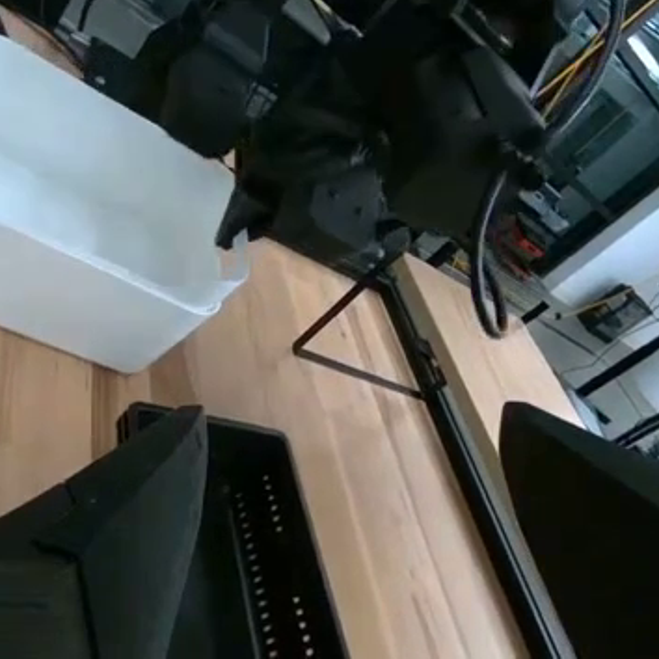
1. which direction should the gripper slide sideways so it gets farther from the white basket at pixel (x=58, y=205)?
Right
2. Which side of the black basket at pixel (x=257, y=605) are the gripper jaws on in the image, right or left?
Right
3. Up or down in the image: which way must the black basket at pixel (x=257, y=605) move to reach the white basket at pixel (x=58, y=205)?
Up
